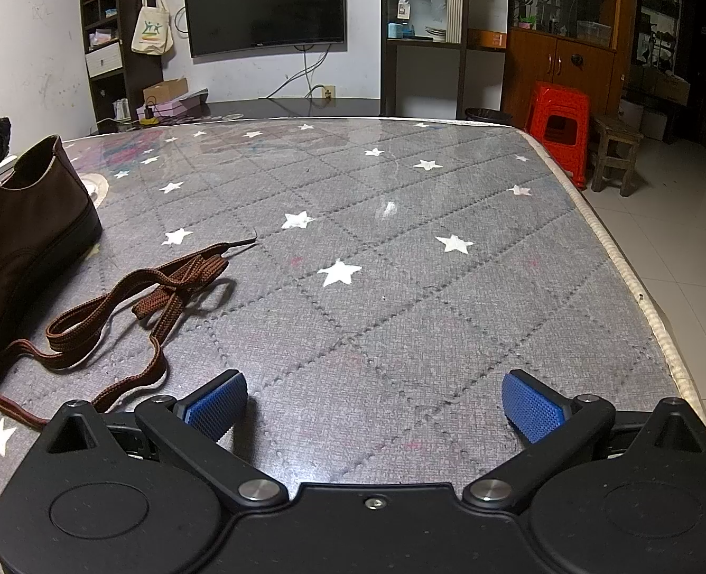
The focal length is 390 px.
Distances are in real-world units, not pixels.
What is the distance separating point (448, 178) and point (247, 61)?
2.300 m

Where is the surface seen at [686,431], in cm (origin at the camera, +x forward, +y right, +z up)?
(5.9, 7.4, -3.3)

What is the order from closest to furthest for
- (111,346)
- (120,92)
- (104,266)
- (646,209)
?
1. (111,346)
2. (104,266)
3. (646,209)
4. (120,92)

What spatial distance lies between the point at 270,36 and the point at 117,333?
2317 mm

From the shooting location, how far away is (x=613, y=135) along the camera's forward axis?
1.602 metres

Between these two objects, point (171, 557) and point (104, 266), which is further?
point (104, 266)

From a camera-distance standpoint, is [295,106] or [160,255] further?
[295,106]

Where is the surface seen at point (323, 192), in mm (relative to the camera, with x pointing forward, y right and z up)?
(294, -23, 72)

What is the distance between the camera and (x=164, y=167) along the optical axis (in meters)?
0.369

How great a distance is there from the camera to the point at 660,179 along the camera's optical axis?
2.066 m

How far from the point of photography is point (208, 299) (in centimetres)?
19.9

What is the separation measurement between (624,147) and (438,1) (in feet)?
4.178

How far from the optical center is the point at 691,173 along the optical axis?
2.241m

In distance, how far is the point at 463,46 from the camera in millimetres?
1496

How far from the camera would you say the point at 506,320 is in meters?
0.180

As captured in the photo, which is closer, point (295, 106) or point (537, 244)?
point (537, 244)

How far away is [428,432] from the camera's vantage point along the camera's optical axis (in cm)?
13.6

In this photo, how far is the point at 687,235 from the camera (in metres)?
1.494

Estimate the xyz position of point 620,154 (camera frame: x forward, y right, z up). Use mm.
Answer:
(1713, 1480, 739)

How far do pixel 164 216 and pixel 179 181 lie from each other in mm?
73

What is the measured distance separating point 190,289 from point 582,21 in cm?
249.8

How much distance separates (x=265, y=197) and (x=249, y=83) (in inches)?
90.71

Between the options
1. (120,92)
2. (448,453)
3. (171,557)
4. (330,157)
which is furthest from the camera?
(120,92)
